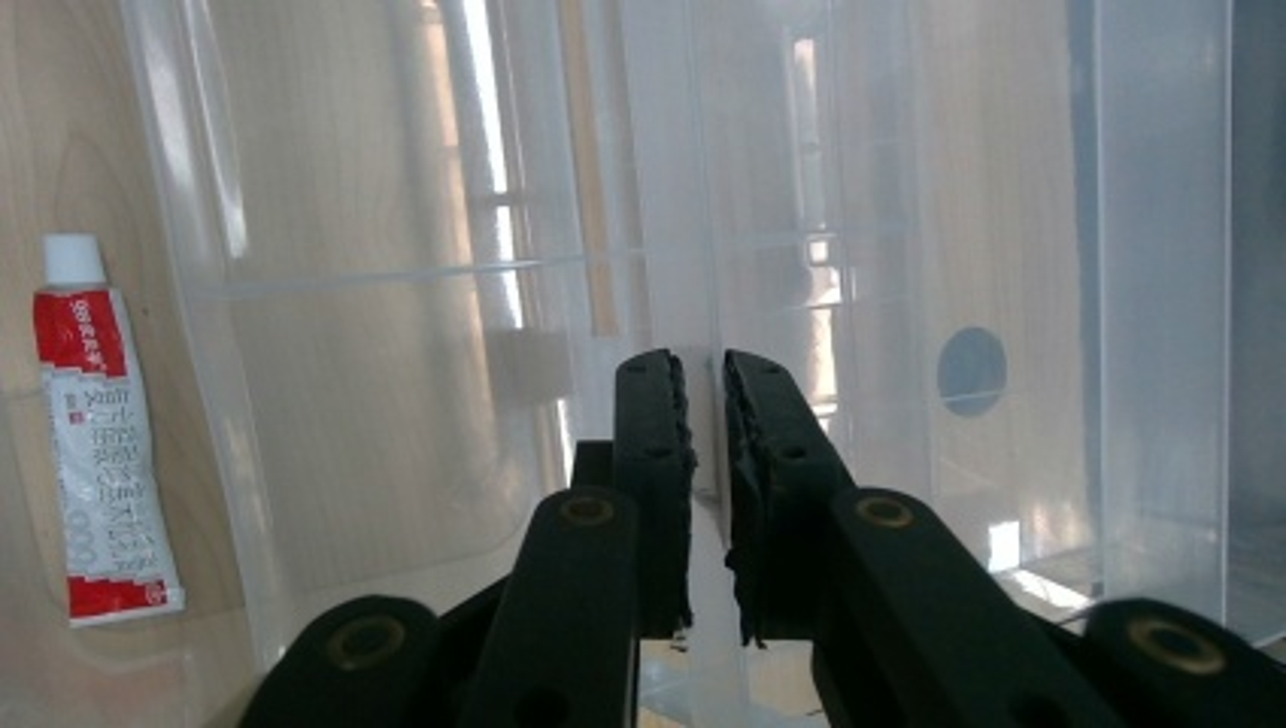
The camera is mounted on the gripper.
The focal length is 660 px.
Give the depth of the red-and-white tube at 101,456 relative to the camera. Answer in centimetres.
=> It's 19.0 centimetres away.
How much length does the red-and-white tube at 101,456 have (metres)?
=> It comes to about 0.115 metres.
